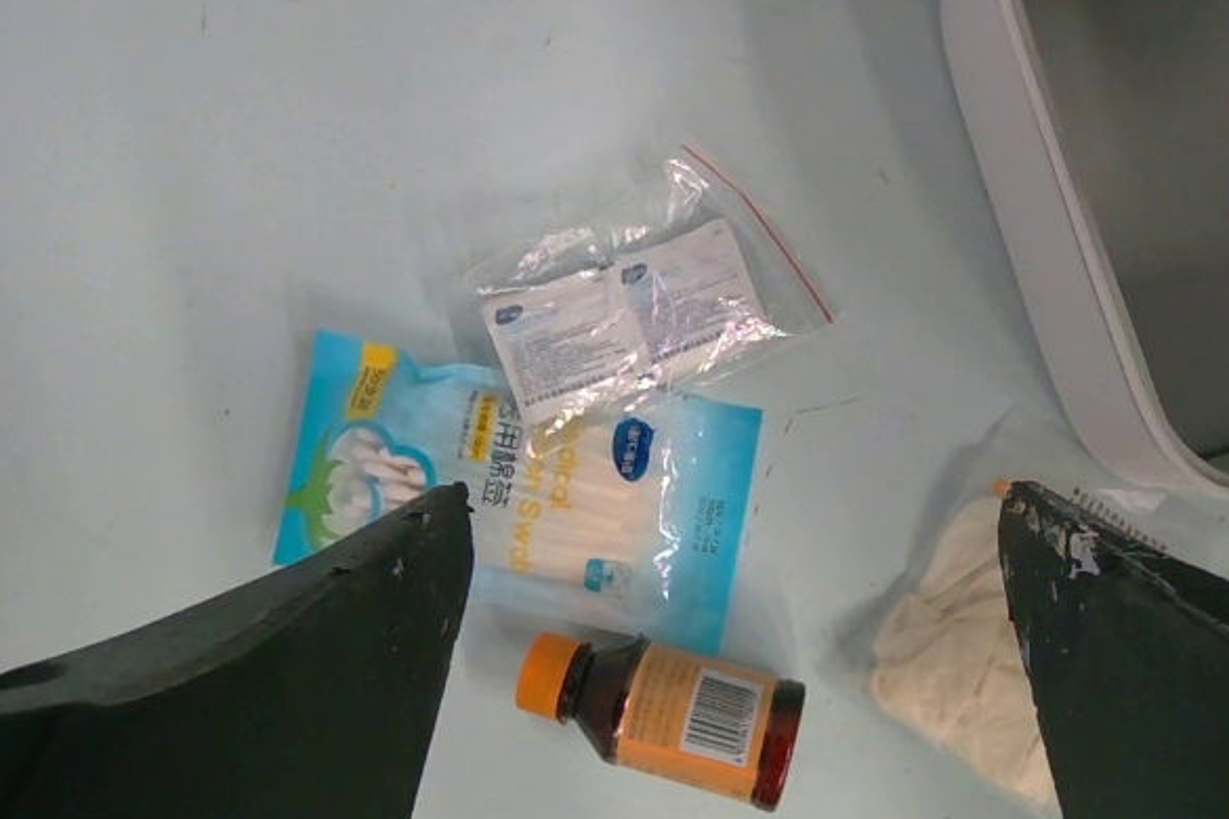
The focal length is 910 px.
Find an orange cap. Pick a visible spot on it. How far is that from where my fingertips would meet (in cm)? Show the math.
Where the fingertips would meet: pixel (731, 508), depth ≈ 14.9 cm
Orange cap: pixel (553, 647), depth ≈ 32.3 cm
Ahead = object depth - fingertip depth = 32.3 - 14.9 = 17.4 cm
Right of the fingertips ≈ -6.6 cm
Down from the fingertips ≈ 7.3 cm
Distance = √(ahead² + right² + down²) = √(17.4² + (-6.6)² + 7.3²) = 20.0 cm
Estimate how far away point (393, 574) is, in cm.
11.5
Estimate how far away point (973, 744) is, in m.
0.317
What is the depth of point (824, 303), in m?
0.347
